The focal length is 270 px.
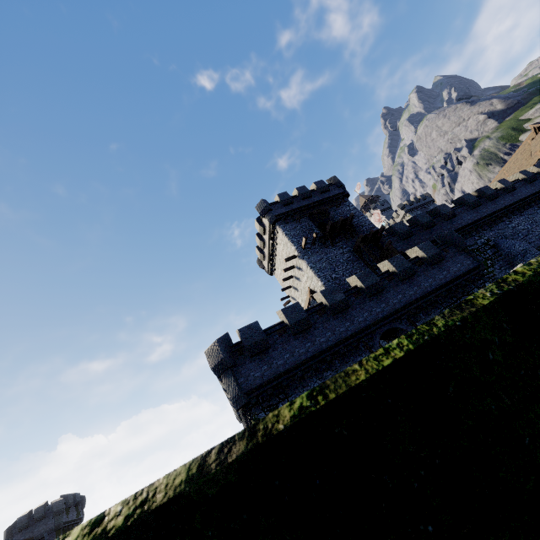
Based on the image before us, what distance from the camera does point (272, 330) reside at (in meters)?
17.0

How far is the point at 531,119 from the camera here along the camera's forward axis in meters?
76.9

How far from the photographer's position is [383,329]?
695 inches

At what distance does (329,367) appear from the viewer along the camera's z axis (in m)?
16.2

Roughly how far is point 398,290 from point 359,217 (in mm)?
13999

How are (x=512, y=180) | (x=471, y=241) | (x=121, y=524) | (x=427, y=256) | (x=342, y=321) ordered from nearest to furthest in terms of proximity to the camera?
(x=121, y=524) < (x=342, y=321) < (x=427, y=256) < (x=471, y=241) < (x=512, y=180)

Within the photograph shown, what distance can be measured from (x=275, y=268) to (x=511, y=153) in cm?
8652

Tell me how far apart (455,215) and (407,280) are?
44.4 feet

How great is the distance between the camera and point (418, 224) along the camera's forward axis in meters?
27.0

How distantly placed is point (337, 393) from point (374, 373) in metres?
0.12

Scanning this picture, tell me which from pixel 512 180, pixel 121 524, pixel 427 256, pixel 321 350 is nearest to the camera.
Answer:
pixel 121 524

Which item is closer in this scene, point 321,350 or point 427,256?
point 321,350

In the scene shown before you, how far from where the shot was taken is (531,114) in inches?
3027

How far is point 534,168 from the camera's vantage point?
32812mm

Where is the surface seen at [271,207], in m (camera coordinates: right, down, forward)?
(0.14, -6.99, 30.45)

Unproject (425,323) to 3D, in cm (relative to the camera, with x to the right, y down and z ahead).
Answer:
(50, 17, 87)

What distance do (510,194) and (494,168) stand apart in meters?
66.1

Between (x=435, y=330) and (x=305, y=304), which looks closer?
(x=435, y=330)

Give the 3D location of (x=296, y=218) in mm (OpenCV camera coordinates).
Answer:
(2895, -5560, 29406)

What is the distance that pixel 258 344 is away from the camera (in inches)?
631

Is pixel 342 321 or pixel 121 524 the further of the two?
pixel 342 321

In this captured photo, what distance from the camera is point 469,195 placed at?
29.1m

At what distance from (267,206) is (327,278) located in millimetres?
10761
